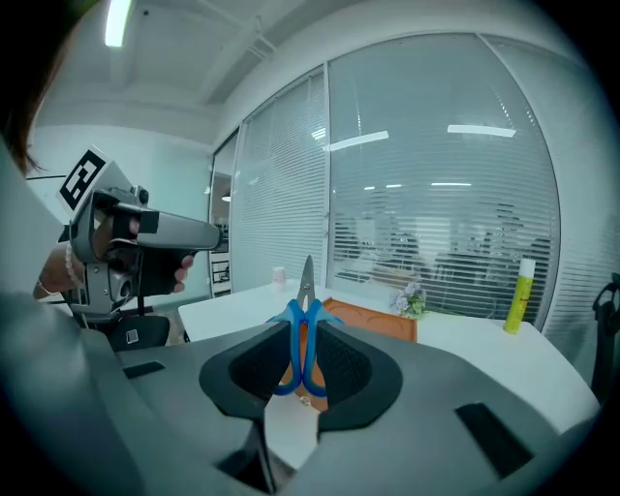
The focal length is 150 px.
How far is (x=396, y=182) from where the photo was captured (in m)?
0.512

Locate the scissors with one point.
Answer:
[303, 307]

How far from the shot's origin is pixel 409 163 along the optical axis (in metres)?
0.471

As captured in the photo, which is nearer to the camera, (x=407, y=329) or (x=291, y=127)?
(x=407, y=329)

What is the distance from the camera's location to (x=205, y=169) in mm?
1630

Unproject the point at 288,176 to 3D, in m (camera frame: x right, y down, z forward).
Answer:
(-0.137, -0.440, 0.845)

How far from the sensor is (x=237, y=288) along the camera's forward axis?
4.156 feet

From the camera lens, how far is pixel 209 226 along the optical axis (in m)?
0.119

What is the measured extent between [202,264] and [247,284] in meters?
1.022

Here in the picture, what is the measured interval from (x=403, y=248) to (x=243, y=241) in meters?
1.122

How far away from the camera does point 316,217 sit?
74.2 centimetres

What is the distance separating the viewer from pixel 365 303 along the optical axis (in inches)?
21.76

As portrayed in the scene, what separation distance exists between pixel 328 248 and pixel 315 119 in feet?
2.542

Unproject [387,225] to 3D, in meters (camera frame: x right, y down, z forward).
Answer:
(0.311, -0.093, 0.551)

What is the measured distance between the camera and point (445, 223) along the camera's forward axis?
41.5cm

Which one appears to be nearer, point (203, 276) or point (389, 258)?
point (389, 258)

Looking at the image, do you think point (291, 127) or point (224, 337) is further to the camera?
point (291, 127)

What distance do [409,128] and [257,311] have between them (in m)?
0.935
